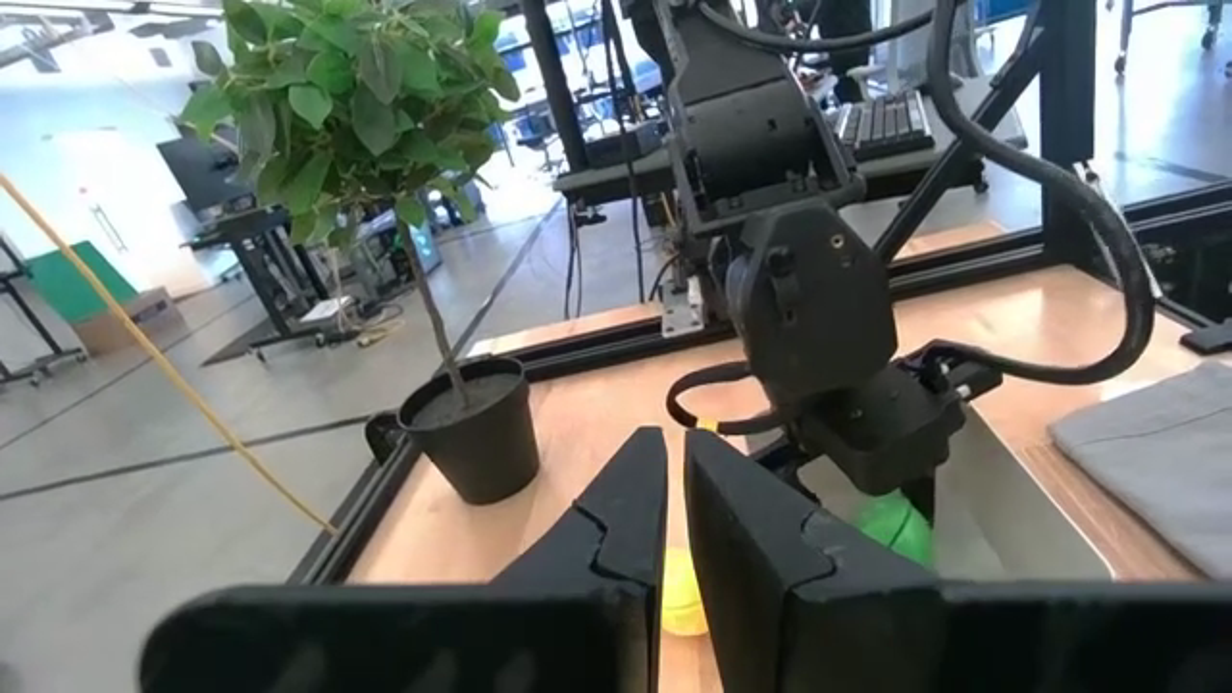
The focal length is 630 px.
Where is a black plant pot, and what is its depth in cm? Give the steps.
Pixel: (476, 439)
Edge pixels: (437, 466), (528, 388)
Apparent size = √((528 − 437)² + (466 − 388)²) = 120 px
Actual size ≈ 10.2 cm
Distance = focal length × actual size / apparent size = 630 × 10.2 / 120 = 53.5 cm
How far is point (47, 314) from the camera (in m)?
5.21
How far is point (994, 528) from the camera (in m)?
0.37
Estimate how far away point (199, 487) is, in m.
2.84
